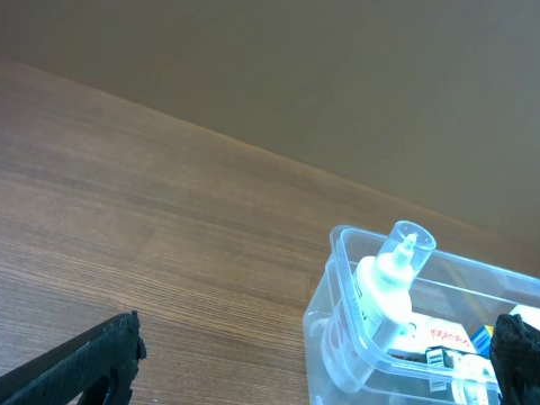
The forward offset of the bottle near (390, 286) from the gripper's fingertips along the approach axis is twelve centimetres.
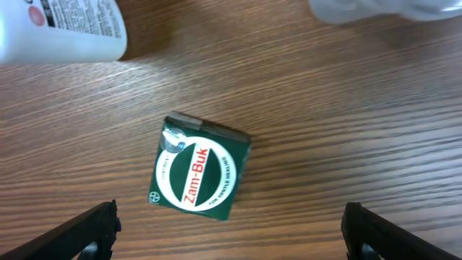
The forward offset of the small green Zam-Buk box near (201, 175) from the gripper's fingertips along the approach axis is six centimetres.
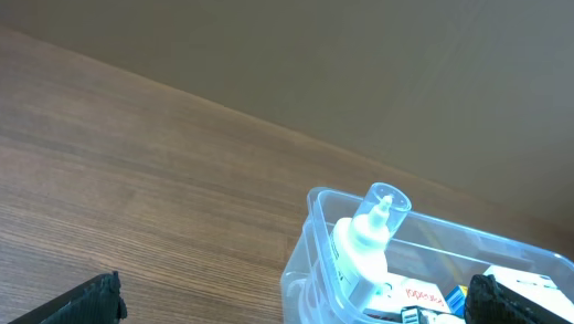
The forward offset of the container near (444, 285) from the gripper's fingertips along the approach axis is twenty-two centimetres.
